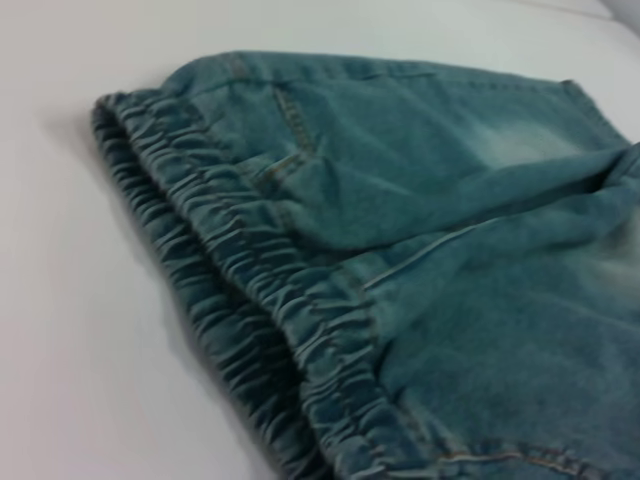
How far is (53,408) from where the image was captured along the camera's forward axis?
19.3 centimetres

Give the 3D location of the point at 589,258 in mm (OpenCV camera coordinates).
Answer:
(173, 10, 386)

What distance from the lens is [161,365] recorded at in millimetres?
218

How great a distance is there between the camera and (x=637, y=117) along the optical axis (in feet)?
2.099

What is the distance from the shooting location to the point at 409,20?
0.524m

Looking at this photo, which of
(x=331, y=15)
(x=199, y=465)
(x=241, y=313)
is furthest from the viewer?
(x=331, y=15)

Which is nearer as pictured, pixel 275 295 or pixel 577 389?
pixel 275 295

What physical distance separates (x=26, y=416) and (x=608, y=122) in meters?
0.565

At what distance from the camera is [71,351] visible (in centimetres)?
20.7

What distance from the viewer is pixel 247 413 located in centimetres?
22.0

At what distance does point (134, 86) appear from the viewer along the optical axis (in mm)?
306

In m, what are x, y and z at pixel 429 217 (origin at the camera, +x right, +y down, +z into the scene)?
(0.060, -0.013, 0.314)

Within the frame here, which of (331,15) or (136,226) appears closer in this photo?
(136,226)

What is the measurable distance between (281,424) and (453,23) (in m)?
0.464

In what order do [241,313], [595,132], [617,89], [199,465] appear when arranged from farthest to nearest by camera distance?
[617,89]
[595,132]
[241,313]
[199,465]

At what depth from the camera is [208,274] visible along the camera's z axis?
0.249 meters

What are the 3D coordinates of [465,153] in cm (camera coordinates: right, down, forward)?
(10.2, -6.0, 41.1)

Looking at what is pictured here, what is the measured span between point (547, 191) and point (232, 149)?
20.6 centimetres

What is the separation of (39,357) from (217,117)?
0.151m

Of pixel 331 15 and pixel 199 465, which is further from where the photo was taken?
pixel 331 15

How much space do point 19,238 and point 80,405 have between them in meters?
0.069

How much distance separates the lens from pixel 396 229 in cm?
30.0

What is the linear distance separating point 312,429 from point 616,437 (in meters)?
0.166
